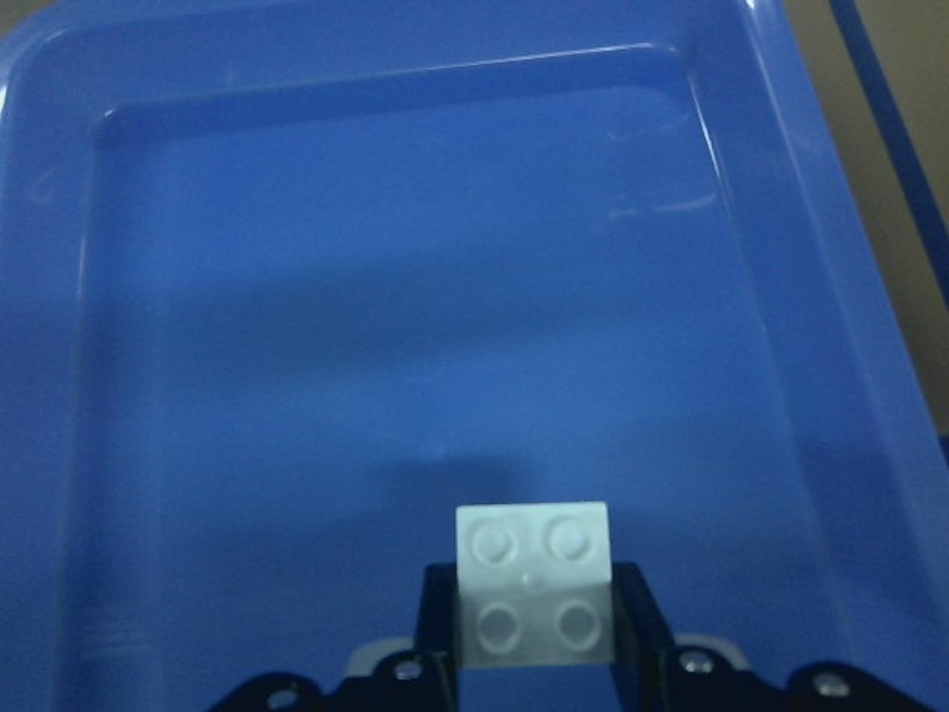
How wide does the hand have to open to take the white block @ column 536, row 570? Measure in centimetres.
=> Close to 3.1 centimetres.
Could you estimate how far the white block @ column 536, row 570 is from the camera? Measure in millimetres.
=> Its depth is about 140 millimetres.
